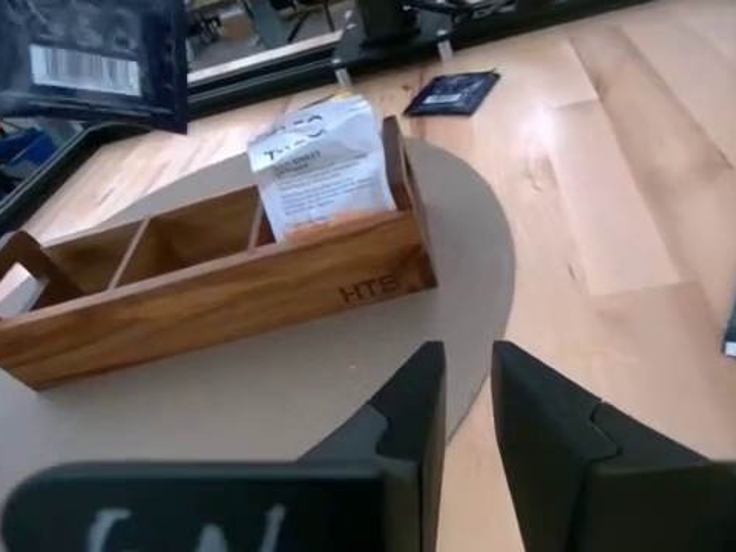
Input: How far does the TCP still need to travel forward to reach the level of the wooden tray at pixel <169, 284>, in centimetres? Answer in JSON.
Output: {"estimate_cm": 12.9}
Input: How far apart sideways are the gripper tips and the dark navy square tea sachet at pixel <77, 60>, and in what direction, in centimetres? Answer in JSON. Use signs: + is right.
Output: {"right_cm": -13.5}
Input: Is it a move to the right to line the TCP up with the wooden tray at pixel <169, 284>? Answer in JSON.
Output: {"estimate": false}
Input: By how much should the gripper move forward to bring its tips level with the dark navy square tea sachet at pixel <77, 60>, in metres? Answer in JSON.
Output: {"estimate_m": 0.095}
